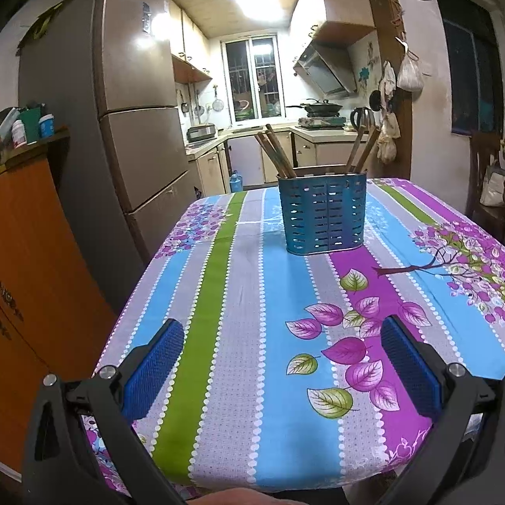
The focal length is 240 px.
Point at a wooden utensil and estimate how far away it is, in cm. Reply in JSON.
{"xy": [373, 134], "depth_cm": 36.0}
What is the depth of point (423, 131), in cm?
119.6
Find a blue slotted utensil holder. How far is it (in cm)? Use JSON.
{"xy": [323, 204], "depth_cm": 38.5}
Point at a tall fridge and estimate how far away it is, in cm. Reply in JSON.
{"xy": [120, 162], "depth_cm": 60.4}
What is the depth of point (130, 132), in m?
0.63
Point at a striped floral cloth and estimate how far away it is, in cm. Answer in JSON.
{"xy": [284, 390], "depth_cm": 22.5}
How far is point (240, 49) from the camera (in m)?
2.47
